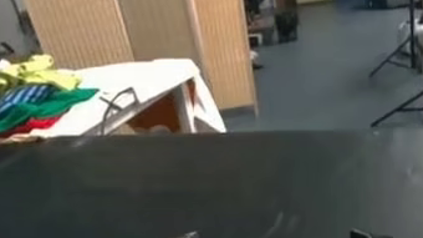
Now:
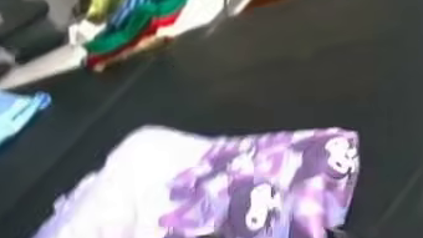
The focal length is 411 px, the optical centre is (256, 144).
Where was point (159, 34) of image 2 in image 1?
[33, 133]
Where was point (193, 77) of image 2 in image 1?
[43, 186]
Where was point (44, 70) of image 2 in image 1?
out of view
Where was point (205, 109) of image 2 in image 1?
[40, 219]
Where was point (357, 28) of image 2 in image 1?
[178, 178]
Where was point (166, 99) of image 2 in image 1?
[12, 200]
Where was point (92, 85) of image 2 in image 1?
out of view
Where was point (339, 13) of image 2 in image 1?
[173, 160]
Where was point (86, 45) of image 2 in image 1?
out of view
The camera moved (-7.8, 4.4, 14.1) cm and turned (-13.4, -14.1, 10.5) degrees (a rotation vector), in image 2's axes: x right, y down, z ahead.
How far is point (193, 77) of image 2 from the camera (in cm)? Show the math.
Match in image 1: (43, 186)
Lens distortion: small
Without the rotation = (43, 186) rotated by (13.4, 14.1, -10.5) degrees = (161, 116)
Shift in y = 116 − 77 = 39 px
Pixels from centre = 116 − 144 = -28 px
Depth = (focal length × move down − pixels from centre × move ahead) ÷ shift = (411 × 4.4 − (-28) × 14.1) ÷ 39 = (1808.4 − (-394.8)) ÷ 39 = 2203.2 ÷ 39 = 56.5 cm
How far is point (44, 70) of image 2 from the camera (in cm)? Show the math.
Match in image 1: out of view, so can't triangulate
Depth ≈ 121.2 cm
